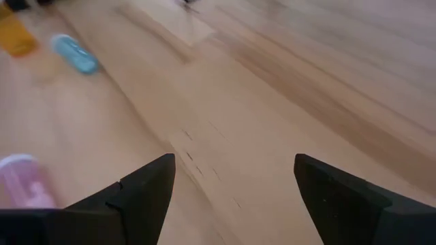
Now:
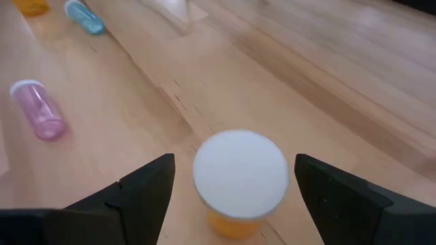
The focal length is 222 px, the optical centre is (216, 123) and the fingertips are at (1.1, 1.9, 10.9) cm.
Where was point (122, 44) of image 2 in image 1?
[119, 83]
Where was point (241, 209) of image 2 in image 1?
out of view
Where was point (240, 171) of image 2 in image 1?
out of view
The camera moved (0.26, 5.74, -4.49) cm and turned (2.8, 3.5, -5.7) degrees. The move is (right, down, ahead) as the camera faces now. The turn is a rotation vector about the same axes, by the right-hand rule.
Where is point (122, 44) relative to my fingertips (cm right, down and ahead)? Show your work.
Same point in image 1: (119, 83)
Lens distortion: small
Without the rotation = (119, 83) rotated by (-2.8, -3.5, 5.7) degrees = (107, 83)
Disparity in y = 83 - 44 = 39 px
Pixels from centre = 83 - 123 = -40 px
Depth = (focal length * move down - pixels from centre * move ahead) / disparity = (222 * 5.74 - (-40) * (-4.49)) / 39 = (1274.28 - 179.6) / 39 = 1094.68 / 39 = 28.1 cm
Right of the camera = (x - centre x) * depth / focal length = (122 - 216) * 28.1 / 222 = -11.9 cm
Down from the camera = (y - centre y) * depth / focal length = (44 - 123) * 28.1 / 222 = -10.0 cm
Offset = (right, down, depth) - fingertips = (-11.9, -10.0, 28.1) - (1.1, 1.9, 10.9) = (-13.0, -11.9, 17.2) cm
Between the fingers? no
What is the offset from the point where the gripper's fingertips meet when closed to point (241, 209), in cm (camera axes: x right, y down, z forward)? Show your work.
Same point in image 1: out of view, so can't triangulate
Depth by eye ~ 9.3 cm
Right of the camera = (x - centre x) * depth / focal length = (241 - 216) * 9.3 / 222 = 1.0 cm
Down from the camera = (y - centre y) * depth / focal length = (209 - 123) * 9.3 / 222 = 3.6 cm
Offset = (right, down, depth) - fingertips = (1.0, 3.6, 9.3) - (1.1, 1.9, 10.9) = (-0.1, 1.7, -1.6) cm
Between the fingers? maybe
